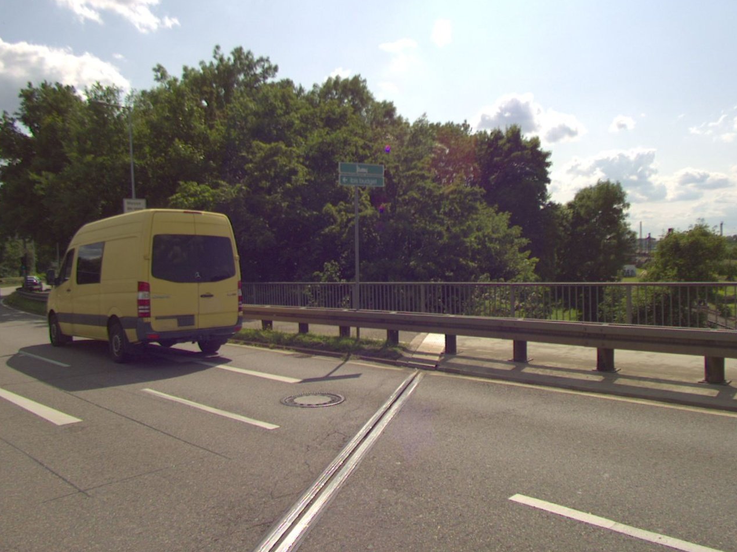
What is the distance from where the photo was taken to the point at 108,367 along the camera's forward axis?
10338 millimetres

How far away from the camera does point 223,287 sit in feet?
31.8

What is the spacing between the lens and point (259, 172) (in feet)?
70.1

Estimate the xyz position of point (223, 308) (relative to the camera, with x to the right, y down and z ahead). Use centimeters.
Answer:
(-243, 53, 968)

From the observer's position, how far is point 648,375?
7678 mm

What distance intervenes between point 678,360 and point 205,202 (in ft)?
55.0

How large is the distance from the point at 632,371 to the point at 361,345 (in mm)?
4908

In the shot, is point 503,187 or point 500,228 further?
point 503,187

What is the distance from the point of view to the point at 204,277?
9.43 meters

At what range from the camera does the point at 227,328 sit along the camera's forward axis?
974 cm

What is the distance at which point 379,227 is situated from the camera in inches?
723

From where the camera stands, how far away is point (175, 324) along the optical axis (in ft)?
29.9

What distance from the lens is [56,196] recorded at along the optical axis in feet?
94.1

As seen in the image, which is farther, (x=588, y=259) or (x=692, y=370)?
(x=588, y=259)

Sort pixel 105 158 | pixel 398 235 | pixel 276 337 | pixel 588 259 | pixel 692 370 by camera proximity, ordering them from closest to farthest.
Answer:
pixel 692 370 < pixel 276 337 < pixel 398 235 < pixel 105 158 < pixel 588 259

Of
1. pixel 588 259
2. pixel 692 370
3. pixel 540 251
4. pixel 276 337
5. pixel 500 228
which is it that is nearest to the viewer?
pixel 692 370

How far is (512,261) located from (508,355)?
843 inches

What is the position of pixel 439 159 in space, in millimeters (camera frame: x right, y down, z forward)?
(7022, -11255, 57291)

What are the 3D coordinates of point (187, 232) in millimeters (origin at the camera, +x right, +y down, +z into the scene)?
(-2929, -677, 9346)

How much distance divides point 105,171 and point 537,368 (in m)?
26.4

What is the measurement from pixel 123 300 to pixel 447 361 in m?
5.57

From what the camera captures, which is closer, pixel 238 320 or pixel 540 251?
pixel 238 320

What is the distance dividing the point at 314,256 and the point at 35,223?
1815 centimetres
